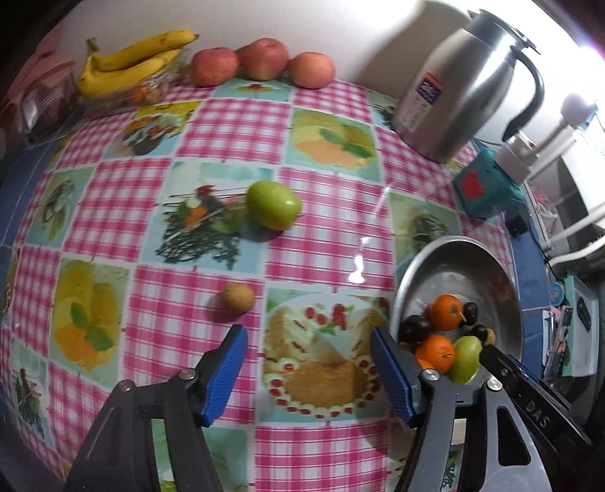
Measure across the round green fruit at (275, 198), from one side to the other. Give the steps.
Real size: about 3.6 cm
Opposite edges: (260, 222), (284, 185)
Size in pixels = sqrt((284 - 260)^2 + (222 - 185)^2) = 44 px
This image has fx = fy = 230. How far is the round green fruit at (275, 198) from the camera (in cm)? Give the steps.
Depth = focal length * real size / size in pixels = 230 * 3.6 / 44 = 18.8 cm
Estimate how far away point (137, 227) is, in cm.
17.8
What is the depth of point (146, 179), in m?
0.192
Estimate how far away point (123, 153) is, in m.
0.194
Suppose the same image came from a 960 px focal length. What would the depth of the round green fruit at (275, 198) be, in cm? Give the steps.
Depth = focal length * real size / size in pixels = 960 * 3.6 / 44 = 78.5 cm
